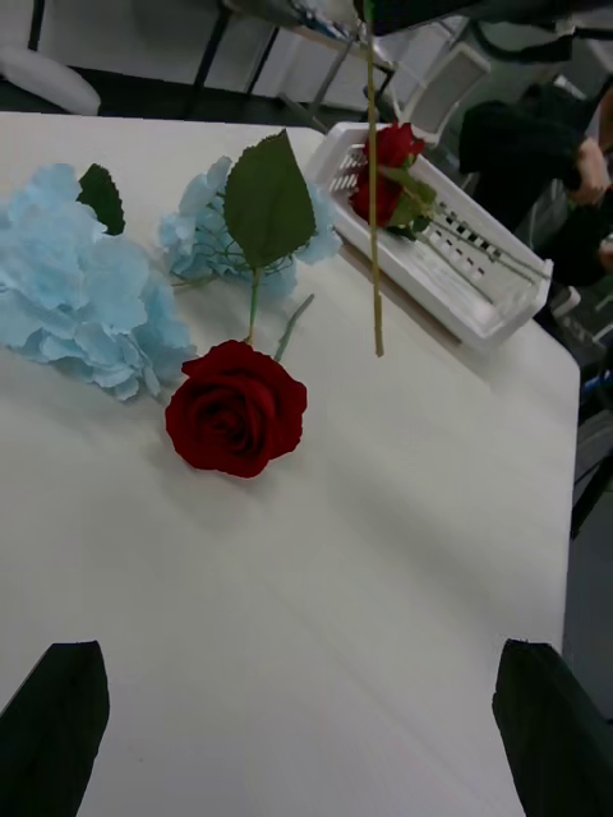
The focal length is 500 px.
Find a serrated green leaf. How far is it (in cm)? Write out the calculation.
Pixel: (267, 202)
Opposite edges: (246, 151), (285, 255)
Span in the image = √((285 - 246)² + (255 - 151)²) = 111 px
Real span ≈ 9.2 cm
Depth = focal length · real span / span in the image = 500 · 9.2 / 111 = 41.4 cm
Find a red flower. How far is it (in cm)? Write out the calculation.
Pixel: (233, 406)
Opposite edges: (173, 396), (300, 421)
Span in the image = √((300 - 173)² + (421 - 396)²) = 129 px
Real span ≈ 8.8 cm
Depth = focal length · real span / span in the image = 500 · 8.8 / 129 = 34.1 cm
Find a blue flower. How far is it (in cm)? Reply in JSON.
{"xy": [60, 285], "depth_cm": 30.2}
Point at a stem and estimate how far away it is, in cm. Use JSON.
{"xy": [293, 322], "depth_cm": 51.9}
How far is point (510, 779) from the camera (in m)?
0.322
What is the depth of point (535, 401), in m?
0.741
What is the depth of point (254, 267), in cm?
45.6
